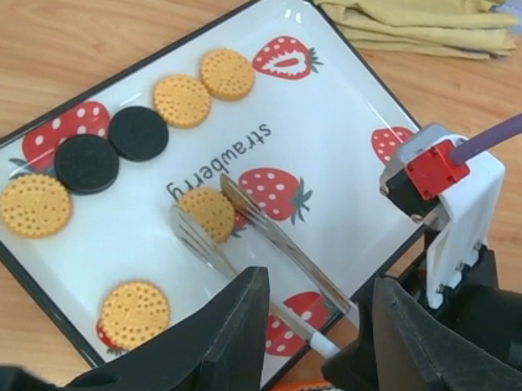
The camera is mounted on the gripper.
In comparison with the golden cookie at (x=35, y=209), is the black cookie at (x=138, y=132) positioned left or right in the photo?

right

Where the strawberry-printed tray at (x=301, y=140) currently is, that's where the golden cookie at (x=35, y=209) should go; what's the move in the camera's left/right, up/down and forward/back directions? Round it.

19 centimeters right, 6 centimeters up, 11 centimeters forward

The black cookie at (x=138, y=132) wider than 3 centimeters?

yep

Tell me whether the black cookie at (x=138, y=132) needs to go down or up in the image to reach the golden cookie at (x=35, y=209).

down

